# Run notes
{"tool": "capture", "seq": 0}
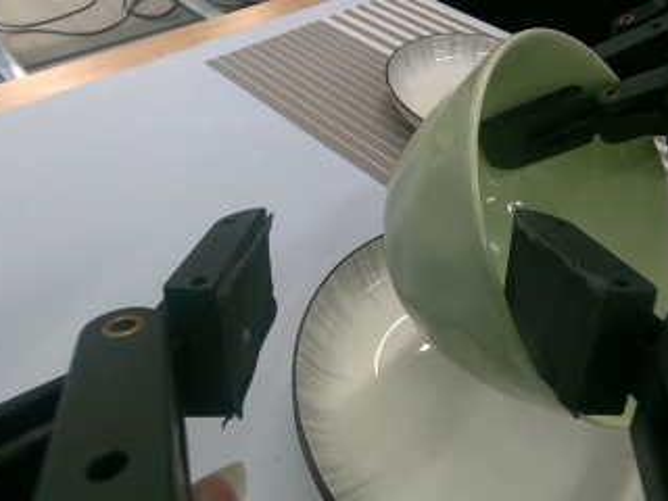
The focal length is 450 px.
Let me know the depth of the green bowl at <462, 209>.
Approximately 4.4 inches.
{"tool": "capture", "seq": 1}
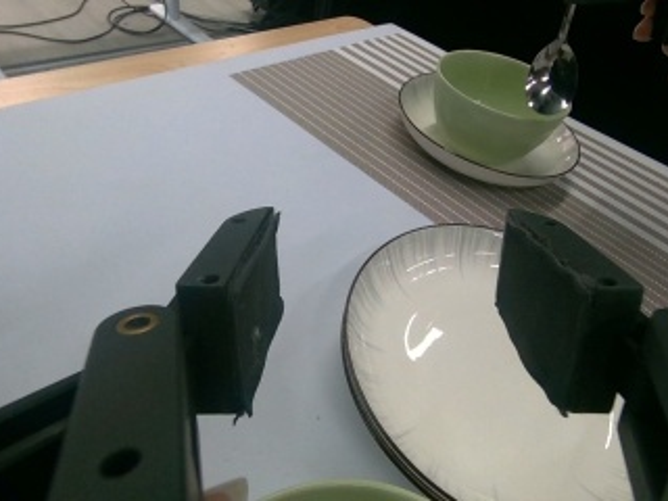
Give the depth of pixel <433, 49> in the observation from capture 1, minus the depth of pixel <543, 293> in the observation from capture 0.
20.4 inches.
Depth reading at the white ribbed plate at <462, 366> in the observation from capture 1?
Approximately 10.0 inches.
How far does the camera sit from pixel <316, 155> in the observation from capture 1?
Approximately 15.4 inches.
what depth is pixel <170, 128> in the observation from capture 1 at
Approximately 15.1 inches.
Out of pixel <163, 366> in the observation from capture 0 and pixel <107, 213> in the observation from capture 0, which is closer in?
Pixel <163, 366> in the observation from capture 0.
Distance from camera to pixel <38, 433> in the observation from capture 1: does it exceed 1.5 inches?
Yes.
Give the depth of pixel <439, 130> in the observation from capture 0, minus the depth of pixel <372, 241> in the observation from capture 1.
-7.9 inches.
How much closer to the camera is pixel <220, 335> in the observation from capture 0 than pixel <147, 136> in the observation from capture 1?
11.5 inches.
